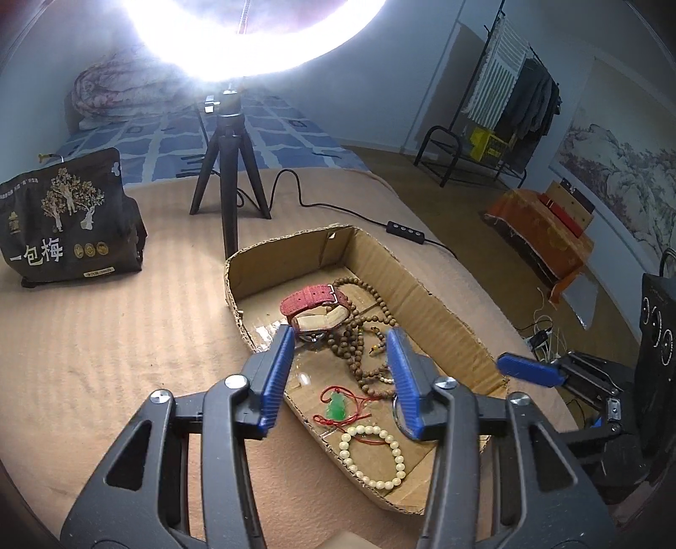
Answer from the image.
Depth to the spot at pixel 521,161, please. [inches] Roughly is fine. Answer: Its depth is about 74 in.
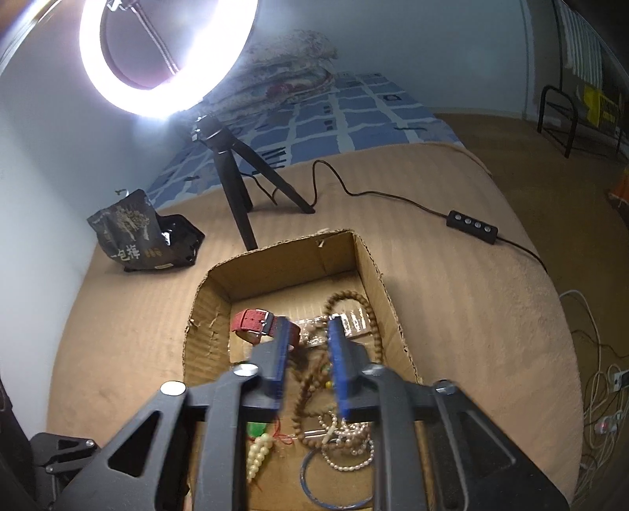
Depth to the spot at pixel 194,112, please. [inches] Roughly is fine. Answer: Its depth is about 33 in.
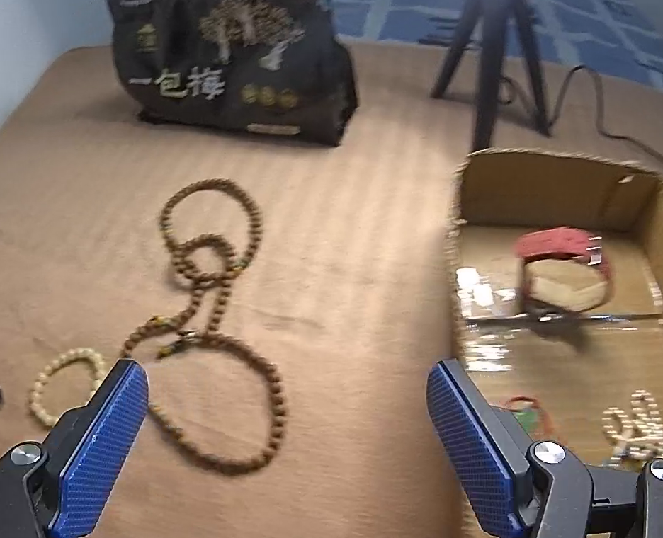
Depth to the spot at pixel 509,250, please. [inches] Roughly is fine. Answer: Its depth is about 11 in.
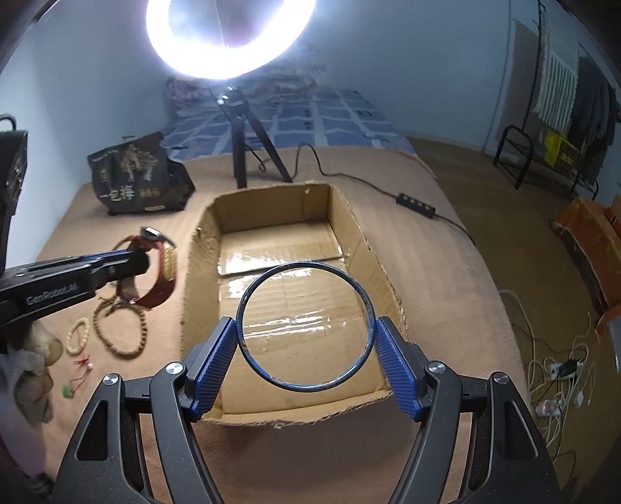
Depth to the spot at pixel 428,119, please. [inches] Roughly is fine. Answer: Its depth is about 53 in.
